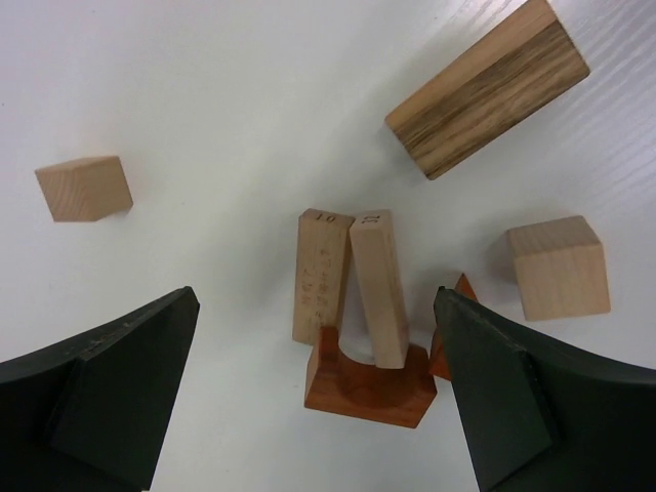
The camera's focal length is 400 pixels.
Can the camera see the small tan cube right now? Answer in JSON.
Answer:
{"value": true}
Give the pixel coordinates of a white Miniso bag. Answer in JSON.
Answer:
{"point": null}
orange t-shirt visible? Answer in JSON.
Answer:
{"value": false}
